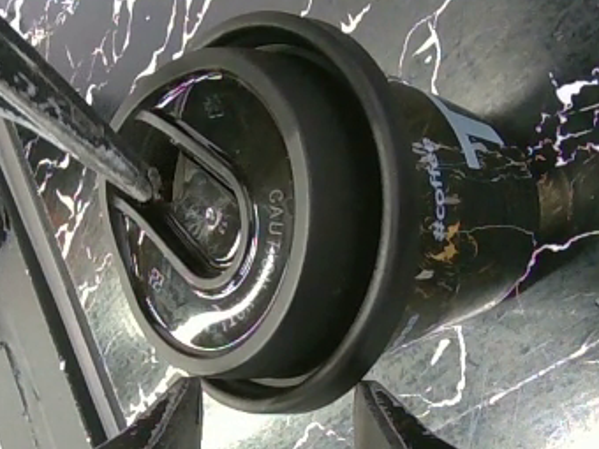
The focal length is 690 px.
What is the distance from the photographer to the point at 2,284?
0.467 m

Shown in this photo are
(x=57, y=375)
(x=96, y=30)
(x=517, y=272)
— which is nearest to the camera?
(x=517, y=272)

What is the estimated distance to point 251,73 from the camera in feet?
0.450

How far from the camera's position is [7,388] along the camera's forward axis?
1.528ft

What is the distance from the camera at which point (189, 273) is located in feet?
0.491

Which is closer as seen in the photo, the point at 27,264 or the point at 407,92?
the point at 407,92

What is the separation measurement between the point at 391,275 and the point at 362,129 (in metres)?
0.030

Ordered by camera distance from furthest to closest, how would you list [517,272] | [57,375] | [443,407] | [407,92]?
1. [57,375]
2. [443,407]
3. [517,272]
4. [407,92]

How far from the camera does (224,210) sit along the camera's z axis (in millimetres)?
147

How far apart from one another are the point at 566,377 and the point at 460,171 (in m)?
0.083

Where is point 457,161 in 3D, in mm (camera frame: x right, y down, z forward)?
(36, -14, 162)

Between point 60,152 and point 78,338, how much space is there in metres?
0.112

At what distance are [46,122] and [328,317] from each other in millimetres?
62

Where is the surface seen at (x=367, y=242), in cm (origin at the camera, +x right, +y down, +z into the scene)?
(1.3, 0.4, 13.4)

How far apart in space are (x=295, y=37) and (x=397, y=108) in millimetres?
28

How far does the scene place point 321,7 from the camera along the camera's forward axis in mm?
270

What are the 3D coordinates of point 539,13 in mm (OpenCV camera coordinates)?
(70, -61, 210)

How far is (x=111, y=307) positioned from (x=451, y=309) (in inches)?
9.95

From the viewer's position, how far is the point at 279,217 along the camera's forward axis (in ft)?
0.437

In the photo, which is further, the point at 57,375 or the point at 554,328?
the point at 57,375

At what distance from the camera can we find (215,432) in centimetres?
31.7

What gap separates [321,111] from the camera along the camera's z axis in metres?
0.133

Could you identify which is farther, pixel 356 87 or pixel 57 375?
pixel 57 375
